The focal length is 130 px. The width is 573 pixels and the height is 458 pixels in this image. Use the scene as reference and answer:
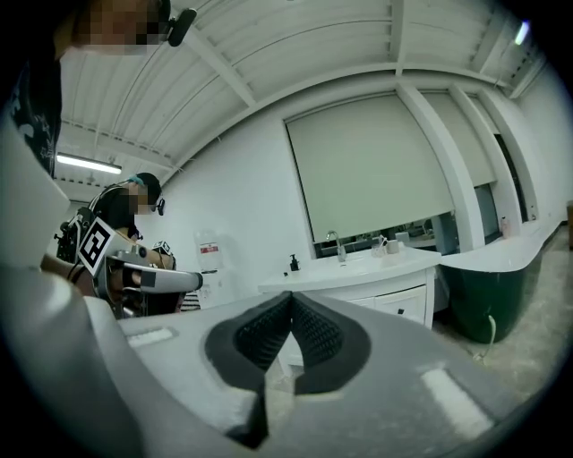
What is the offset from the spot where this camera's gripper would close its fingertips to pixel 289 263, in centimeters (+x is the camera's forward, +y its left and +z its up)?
(116.1, -2.4, -29.9)

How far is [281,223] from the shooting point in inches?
52.11

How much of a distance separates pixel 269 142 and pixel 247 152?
0.321 m

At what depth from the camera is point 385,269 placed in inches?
22.21

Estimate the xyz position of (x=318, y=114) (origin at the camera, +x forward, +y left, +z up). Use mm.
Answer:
(1431, -391, 1436)

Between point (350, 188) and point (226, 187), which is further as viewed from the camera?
point (226, 187)

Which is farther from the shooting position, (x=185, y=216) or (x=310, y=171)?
(x=185, y=216)

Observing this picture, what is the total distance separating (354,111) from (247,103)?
1.329 meters

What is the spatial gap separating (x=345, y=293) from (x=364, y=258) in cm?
44.8

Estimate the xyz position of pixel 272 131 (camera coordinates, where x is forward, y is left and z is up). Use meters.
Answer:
(1.450, 0.185, 1.153)

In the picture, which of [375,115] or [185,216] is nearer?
[375,115]

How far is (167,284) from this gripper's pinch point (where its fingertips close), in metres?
0.144

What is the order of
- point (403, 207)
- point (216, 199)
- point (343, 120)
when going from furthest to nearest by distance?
point (216, 199)
point (343, 120)
point (403, 207)

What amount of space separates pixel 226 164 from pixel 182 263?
181.1 centimetres

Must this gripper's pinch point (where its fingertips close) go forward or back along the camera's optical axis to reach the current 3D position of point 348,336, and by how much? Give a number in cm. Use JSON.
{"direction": "back", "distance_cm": 6.0}

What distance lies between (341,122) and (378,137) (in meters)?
0.469

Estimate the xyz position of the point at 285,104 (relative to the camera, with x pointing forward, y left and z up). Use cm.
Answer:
(142.5, 3.5, 161.1)

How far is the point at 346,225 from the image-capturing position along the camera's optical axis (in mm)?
1270

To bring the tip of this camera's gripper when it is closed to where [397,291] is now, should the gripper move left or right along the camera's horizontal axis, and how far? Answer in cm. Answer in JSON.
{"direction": "right", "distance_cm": 57.9}

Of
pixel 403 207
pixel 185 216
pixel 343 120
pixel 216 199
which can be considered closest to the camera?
pixel 403 207

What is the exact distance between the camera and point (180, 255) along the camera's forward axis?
1987mm

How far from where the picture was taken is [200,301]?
1.301 metres

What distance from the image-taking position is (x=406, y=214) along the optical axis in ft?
3.501

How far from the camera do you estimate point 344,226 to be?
1278 mm

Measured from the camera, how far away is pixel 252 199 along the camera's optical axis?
57.86 inches

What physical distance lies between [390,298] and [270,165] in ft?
5.036

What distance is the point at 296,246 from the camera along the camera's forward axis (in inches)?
49.38
